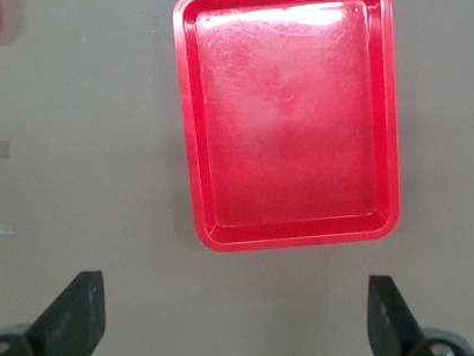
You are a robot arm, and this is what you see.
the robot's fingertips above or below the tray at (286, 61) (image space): below
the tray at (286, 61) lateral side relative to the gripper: right
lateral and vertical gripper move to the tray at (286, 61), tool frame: right 3.5 centimetres and up 8.7 centimetres
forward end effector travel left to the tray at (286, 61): 42.2 centimetres
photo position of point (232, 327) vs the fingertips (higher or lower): lower
